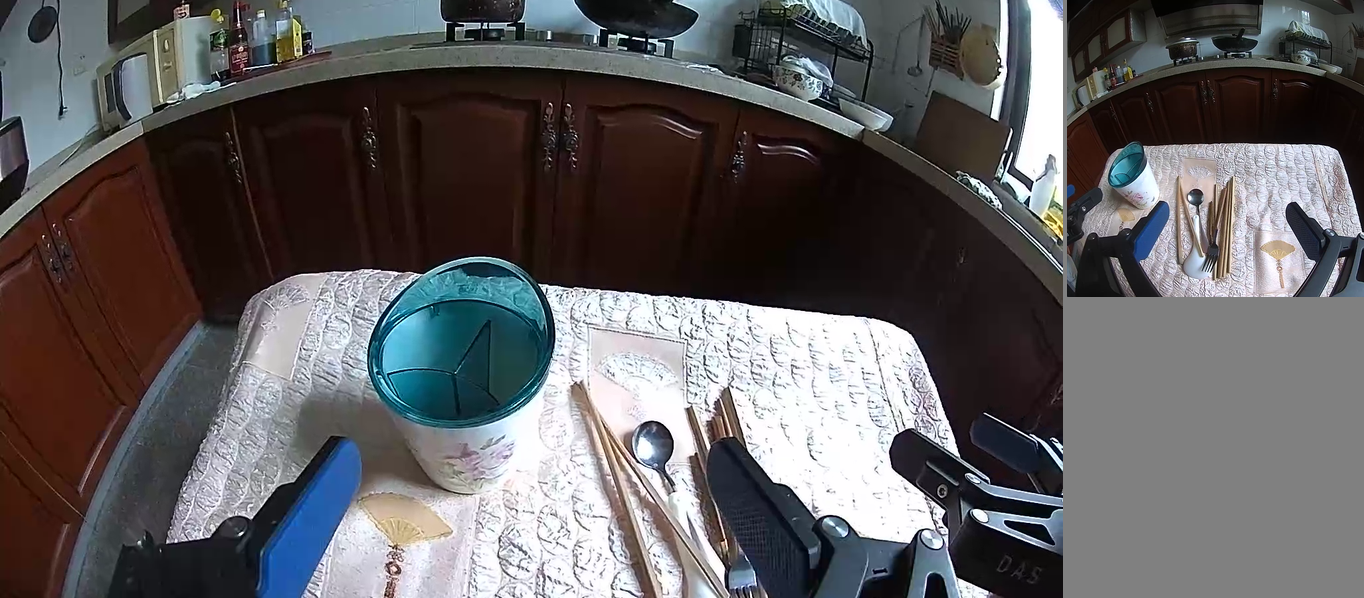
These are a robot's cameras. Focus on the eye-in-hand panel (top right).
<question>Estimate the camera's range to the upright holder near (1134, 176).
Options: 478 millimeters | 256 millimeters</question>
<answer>256 millimeters</answer>
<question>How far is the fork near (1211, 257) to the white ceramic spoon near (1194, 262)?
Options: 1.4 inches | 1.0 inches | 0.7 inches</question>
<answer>1.4 inches</answer>
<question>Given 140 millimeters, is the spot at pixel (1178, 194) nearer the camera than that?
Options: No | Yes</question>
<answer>No</answer>
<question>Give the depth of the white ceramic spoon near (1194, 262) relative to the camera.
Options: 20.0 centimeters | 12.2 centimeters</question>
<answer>20.0 centimeters</answer>
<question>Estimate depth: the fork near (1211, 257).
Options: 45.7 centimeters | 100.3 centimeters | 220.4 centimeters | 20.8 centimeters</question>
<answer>20.8 centimeters</answer>
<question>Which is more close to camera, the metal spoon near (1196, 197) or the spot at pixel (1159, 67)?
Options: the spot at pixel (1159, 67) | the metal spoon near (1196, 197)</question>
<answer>the metal spoon near (1196, 197)</answer>
